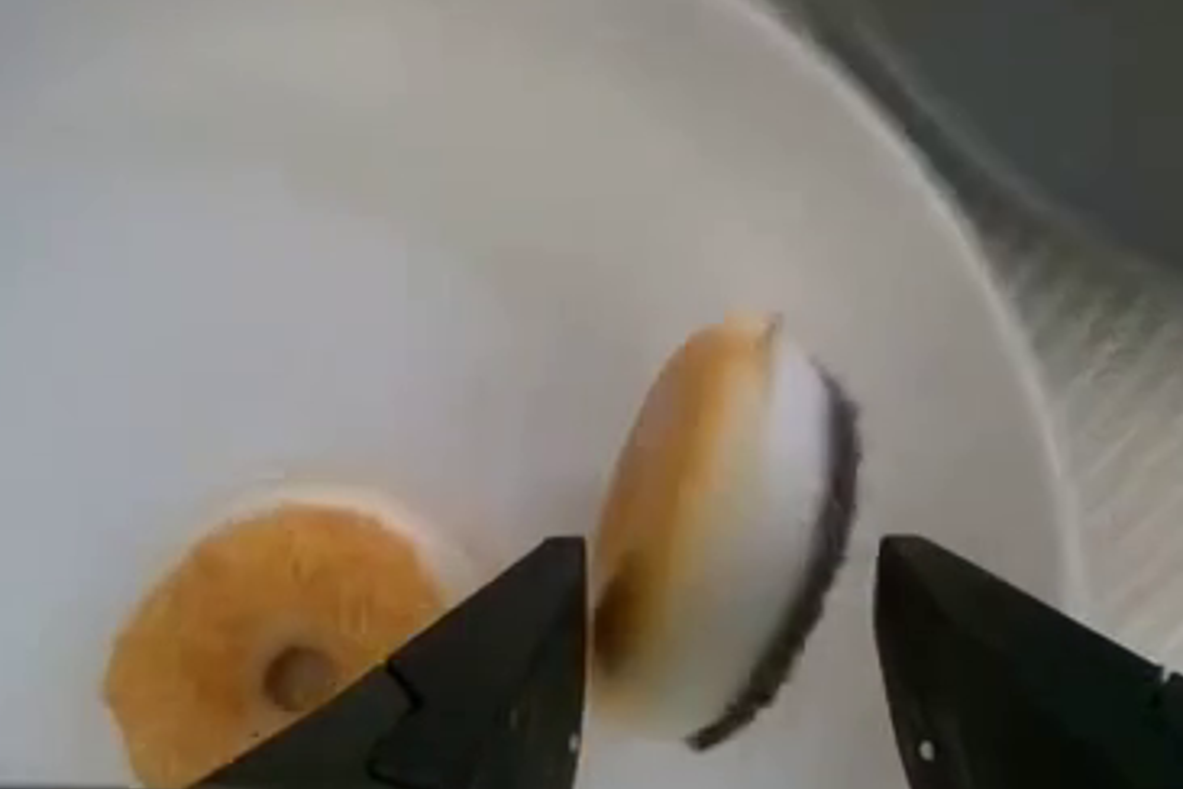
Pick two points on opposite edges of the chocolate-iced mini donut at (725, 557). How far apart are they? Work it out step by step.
Actual span ≈ 4.1 cm
Edges: (636, 729), (800, 346)
Apparent span = sqrt((800 - 636)^2 + (729 - 346)^2) = 417 px
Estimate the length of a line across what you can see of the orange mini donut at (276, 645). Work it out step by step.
Actual span ≈ 4.4 cm
Edges: (111, 720), (404, 524)
Apparent span = sqrt((404 - 111)^2 + (720 - 524)^2) = 353 px
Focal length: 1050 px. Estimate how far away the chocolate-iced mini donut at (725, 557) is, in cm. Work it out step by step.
Depth = focal length * actual span / apparent span = 1050 * 4.1 / 417 = 10.3 cm
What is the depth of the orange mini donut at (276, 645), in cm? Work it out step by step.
Depth = focal length * actual span / apparent span = 1050 * 4.4 / 353 = 13.1 cm
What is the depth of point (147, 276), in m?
0.141
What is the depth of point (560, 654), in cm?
8.5
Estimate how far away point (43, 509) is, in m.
0.137
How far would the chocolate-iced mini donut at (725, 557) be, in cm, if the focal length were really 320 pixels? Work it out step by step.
Depth = focal length * actual span / apparent span = 320 * 4.1 / 417 = 3.1 cm
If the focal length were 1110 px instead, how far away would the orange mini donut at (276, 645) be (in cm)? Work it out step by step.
Depth = focal length * actual span / apparent span = 1110 * 4.4 / 353 = 13.8 cm
